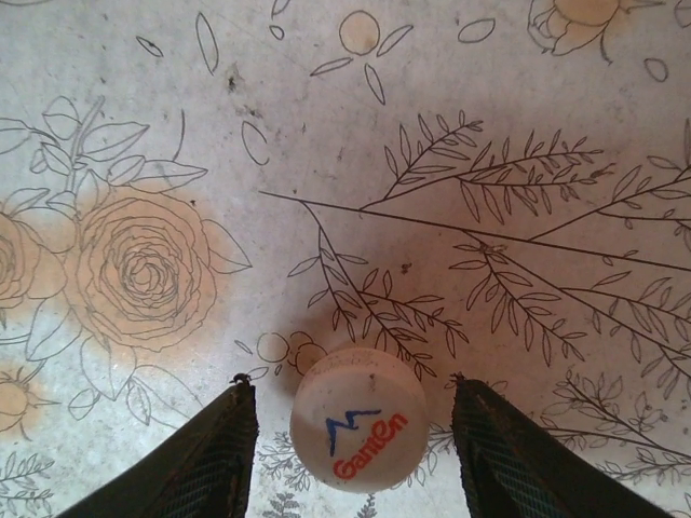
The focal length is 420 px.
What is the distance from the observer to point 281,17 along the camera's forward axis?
3.68 inches

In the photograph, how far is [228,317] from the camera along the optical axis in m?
0.105

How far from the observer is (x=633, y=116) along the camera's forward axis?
92 millimetres

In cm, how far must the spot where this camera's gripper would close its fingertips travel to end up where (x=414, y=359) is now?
1.8

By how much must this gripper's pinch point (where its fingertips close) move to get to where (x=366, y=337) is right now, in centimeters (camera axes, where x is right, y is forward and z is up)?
(0.3, 0.8, 1.4)

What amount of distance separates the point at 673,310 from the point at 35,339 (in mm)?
160

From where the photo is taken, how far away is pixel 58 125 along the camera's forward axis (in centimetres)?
10.0

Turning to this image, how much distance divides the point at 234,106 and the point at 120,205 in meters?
0.037

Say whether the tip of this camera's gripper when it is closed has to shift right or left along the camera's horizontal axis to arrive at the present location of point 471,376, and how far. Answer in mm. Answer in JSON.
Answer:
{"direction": "right", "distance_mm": 29}

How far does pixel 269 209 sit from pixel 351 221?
2.0cm

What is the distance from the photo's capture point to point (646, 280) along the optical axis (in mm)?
97

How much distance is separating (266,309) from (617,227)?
0.085 m

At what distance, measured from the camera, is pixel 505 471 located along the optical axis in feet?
0.221

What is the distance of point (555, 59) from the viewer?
0.091m

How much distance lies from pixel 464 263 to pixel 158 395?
85 mm

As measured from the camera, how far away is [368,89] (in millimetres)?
95

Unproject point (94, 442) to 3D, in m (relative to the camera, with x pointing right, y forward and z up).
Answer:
(-0.069, 0.113, -0.049)

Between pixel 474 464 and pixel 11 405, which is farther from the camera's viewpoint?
pixel 11 405

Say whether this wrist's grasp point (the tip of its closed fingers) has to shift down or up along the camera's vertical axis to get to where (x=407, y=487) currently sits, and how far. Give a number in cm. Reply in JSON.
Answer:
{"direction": "down", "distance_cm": 2.7}

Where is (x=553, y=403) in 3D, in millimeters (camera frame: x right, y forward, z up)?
(51, 103, -35)

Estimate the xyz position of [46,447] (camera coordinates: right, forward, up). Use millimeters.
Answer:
(-83, 114, -51)

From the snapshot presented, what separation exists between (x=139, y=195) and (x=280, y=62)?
46mm

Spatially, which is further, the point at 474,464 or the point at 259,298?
the point at 259,298

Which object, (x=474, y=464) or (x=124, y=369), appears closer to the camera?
(x=474, y=464)

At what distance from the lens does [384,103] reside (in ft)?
0.311
